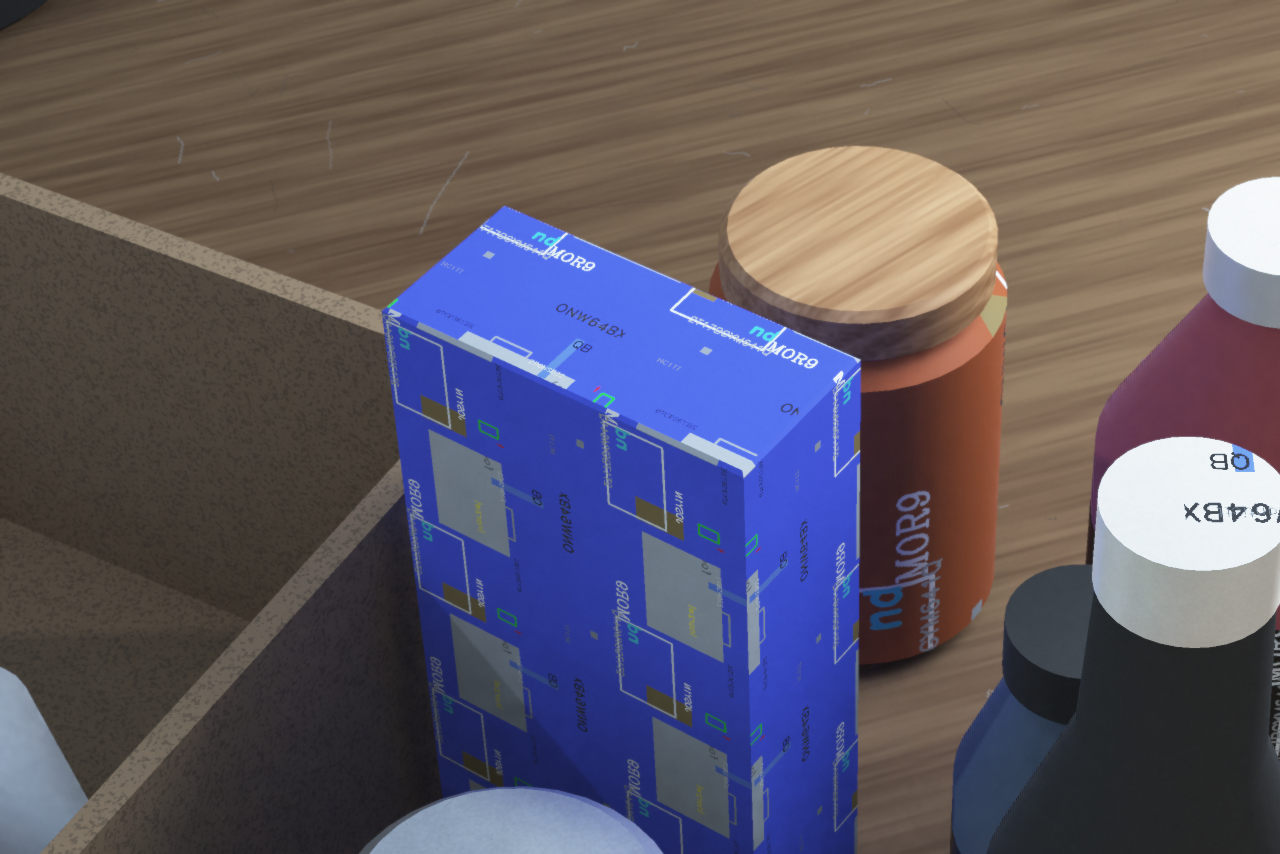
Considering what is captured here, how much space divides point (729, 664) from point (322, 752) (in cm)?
10.6

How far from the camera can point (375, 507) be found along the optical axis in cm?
66.5

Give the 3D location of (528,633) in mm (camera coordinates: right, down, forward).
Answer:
(-23, 42, 649)

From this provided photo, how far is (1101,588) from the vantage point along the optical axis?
0.504 m

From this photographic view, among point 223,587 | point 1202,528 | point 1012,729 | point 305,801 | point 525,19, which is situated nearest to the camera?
point 1202,528

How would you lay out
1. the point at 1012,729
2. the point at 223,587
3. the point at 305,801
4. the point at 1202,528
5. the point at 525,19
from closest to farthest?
the point at 1202,528
the point at 1012,729
the point at 305,801
the point at 223,587
the point at 525,19

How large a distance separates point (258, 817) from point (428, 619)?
2.12 inches

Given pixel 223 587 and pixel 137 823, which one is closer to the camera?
pixel 137 823

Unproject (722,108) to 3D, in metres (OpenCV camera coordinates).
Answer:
(0.025, -0.096, 0.961)

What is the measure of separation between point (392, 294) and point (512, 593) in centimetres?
27.2

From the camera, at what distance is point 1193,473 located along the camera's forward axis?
0.502 meters

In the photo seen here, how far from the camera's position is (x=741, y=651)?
0.607 m

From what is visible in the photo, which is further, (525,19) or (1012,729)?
(525,19)

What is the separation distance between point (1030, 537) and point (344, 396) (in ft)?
0.639

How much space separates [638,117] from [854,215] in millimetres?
232

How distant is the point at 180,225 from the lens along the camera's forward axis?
0.930 m

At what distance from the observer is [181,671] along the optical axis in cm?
79.4

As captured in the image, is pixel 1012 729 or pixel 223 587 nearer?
pixel 1012 729

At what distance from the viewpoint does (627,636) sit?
62.8 cm

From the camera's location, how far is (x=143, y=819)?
61.6 centimetres

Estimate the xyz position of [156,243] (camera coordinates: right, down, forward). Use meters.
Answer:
(-0.111, -0.042, 0.733)

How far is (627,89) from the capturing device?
3.182 feet

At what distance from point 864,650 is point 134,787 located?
8.92 inches
